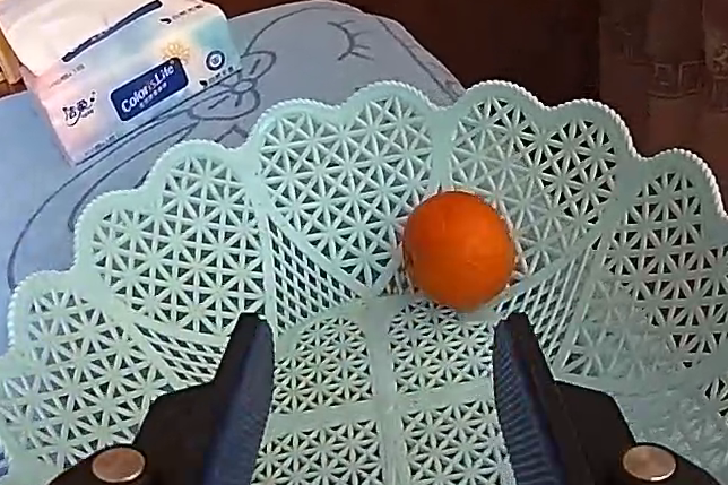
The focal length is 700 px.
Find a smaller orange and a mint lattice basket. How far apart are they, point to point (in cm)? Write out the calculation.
Smaller orange: pixel (459, 248), depth: about 21.8 cm
Mint lattice basket: pixel (202, 234), depth: about 23.8 cm
Offset in the image plane: about 8.7 cm
Depth offset = 23.8 - 21.8 = 2.0 cm
Distance = sqrt(offset in the image plane^2 + depth offset^2) = sqrt(8.7^2 + 2.0^2) = 8.9 cm
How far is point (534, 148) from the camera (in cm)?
22.8
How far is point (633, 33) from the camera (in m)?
0.838
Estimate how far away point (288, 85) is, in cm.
40.6
